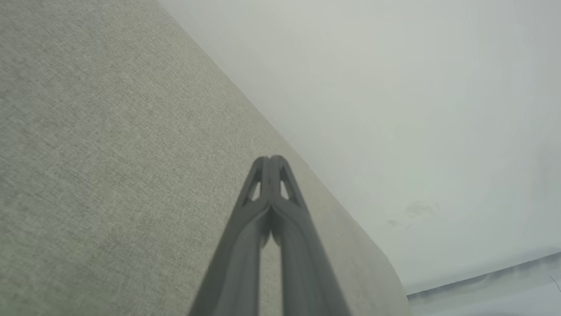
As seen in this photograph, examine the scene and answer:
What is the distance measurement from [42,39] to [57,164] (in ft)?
0.32

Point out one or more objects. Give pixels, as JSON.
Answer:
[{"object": "white washing machine", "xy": [526, 315]}]

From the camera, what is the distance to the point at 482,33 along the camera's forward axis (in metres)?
0.53

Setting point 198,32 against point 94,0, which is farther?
point 198,32

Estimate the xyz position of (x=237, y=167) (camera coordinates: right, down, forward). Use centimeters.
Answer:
(-4.5, 1.0, 28.8)

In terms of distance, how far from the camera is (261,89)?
0.62 metres

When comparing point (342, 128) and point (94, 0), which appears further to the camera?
point (342, 128)

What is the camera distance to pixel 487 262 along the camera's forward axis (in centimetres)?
99.2

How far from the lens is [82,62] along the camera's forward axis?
19.6 cm

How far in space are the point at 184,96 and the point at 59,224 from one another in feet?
0.55

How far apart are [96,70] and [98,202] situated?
10.7 cm

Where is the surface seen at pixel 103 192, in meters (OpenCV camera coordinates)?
(-0.109, 0.021, 0.167)

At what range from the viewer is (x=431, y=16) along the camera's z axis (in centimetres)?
51.8

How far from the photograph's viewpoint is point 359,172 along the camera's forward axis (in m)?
0.76

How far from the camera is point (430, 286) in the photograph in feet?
3.63

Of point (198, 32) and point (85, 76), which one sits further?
point (198, 32)

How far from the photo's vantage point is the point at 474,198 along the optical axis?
31.75 inches

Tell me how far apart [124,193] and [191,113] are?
0.383 feet
